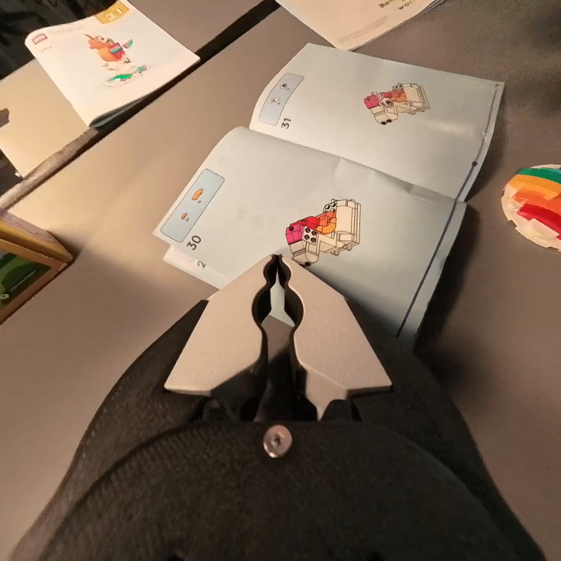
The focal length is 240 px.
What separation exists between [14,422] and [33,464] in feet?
0.10

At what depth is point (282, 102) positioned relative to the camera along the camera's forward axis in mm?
202

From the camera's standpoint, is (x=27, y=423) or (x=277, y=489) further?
(x=27, y=423)

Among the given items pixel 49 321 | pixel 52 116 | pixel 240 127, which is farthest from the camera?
pixel 52 116

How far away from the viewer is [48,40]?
0.843 ft

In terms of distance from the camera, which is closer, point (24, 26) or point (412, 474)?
point (412, 474)

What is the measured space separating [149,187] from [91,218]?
5.1 centimetres

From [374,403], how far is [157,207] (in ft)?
0.64

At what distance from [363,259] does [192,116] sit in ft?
0.66

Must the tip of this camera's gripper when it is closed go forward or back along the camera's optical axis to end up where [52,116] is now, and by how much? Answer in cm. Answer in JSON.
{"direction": "forward", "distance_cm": 8.1}

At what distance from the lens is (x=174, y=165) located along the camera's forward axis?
0.646 ft

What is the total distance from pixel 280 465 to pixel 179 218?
170 mm

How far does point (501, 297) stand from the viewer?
13.9 cm

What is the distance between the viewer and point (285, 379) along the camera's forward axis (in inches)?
5.36

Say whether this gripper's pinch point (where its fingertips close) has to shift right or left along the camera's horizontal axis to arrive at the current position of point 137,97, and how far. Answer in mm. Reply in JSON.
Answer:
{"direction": "left", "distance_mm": 136}

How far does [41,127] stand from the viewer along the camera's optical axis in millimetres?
229

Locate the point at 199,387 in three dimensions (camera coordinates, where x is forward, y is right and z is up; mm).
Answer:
(64, -22, -29)

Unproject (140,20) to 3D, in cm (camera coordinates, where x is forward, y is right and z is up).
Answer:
(26.9, -16.0, 29.7)

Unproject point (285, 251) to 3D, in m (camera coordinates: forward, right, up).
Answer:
(0.156, 0.003, 0.019)

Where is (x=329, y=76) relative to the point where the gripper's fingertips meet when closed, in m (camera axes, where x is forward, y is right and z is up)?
(0.054, 0.043, 0.164)

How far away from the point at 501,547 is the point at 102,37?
1.482 feet

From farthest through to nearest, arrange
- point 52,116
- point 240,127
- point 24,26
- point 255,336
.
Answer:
point 24,26
point 52,116
point 240,127
point 255,336

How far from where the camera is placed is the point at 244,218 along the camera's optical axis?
0.17 meters

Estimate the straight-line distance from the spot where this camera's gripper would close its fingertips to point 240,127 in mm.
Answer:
126

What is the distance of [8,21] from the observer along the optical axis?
5.325 ft

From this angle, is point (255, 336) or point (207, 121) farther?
point (207, 121)

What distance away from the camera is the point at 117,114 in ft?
0.74
